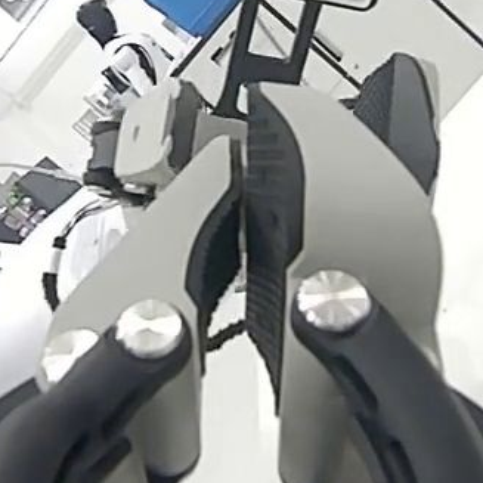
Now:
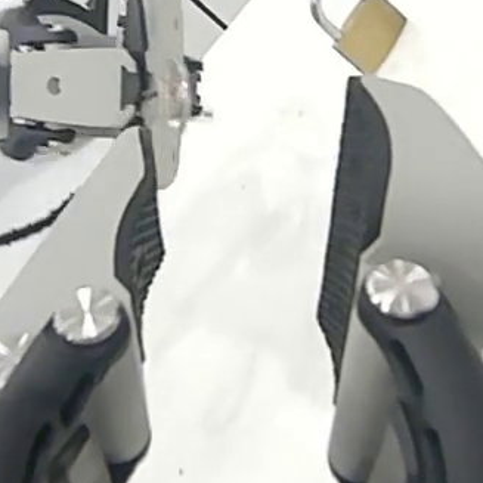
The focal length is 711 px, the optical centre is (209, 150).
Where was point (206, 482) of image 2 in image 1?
out of view
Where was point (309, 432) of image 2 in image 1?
out of view
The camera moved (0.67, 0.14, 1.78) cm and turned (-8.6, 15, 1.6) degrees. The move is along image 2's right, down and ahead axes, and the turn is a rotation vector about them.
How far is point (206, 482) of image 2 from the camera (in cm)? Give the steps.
Match in image 1: out of view, so can't triangulate
Estimated depth ≈ 34.7 cm
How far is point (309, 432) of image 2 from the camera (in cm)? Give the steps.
Match in image 1: out of view, so can't triangulate
Estimated depth ≈ 31.1 cm
